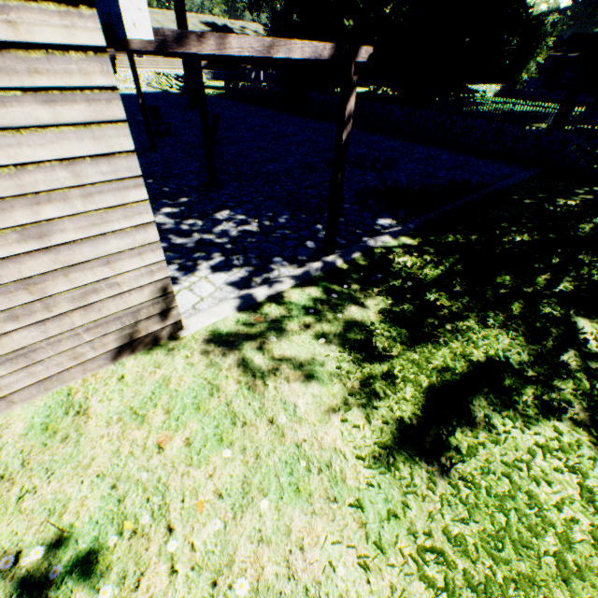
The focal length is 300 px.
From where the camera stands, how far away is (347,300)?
16.0ft

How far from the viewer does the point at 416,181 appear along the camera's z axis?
992cm

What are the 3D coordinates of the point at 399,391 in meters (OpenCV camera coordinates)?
(1.20, 1.11, 3.56)

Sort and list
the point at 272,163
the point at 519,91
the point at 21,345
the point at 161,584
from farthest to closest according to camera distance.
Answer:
the point at 519,91, the point at 272,163, the point at 21,345, the point at 161,584

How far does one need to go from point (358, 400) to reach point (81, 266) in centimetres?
323

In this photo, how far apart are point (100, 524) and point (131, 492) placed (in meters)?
0.28

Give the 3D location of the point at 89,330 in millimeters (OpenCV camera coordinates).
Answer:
(-2310, 345, 3293)

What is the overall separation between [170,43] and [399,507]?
4.66 m

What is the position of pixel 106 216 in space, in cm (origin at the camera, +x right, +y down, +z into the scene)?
(-183, -79, 285)

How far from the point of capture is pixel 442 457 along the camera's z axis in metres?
3.00

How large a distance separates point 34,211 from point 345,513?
3671mm

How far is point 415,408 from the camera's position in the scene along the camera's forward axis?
3396 millimetres

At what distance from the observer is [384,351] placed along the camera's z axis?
405cm

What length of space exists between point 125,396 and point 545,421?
15.4 ft

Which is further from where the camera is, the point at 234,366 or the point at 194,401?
the point at 234,366

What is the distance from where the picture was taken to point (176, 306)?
388cm

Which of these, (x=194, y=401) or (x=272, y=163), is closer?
(x=194, y=401)

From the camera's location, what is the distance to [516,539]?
8.05 feet

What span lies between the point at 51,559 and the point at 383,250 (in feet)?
20.1

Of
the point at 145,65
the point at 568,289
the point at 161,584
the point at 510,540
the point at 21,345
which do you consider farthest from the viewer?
the point at 145,65

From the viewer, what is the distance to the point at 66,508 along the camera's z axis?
2.54 metres

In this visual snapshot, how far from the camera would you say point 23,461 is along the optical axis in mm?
2811

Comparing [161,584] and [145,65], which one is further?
[145,65]
